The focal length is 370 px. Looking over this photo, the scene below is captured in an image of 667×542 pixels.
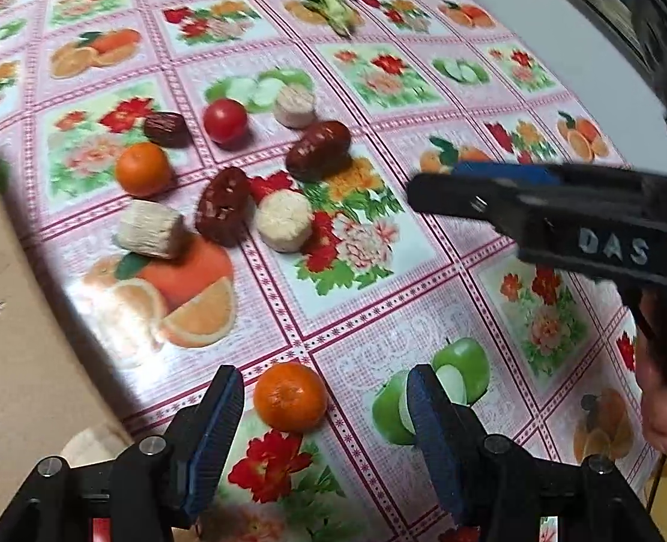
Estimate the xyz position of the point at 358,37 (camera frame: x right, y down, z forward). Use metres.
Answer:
(0.027, -0.244, 0.331)

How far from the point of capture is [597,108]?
0.85 m

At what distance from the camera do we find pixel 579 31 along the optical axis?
0.77 metres

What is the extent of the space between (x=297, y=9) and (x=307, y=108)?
198mm

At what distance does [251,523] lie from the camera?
150 mm

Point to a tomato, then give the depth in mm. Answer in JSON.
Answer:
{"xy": [224, 120], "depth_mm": 213}

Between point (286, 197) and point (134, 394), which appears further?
point (286, 197)

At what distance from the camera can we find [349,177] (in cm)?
24.8

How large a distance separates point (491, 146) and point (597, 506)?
326 millimetres

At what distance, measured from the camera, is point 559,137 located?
0.36 metres

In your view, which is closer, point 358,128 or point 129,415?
point 129,415

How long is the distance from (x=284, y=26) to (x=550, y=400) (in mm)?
404

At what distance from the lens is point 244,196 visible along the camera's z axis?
0.20 metres

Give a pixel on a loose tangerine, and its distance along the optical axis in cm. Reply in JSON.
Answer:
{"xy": [290, 396], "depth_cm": 15.8}

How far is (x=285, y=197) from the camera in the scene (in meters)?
0.20

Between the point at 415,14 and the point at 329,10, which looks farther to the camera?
the point at 415,14

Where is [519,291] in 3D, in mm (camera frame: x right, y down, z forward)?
(140, 15, 254)

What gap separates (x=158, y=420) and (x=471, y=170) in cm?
20.1

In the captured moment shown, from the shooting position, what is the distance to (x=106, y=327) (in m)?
0.17
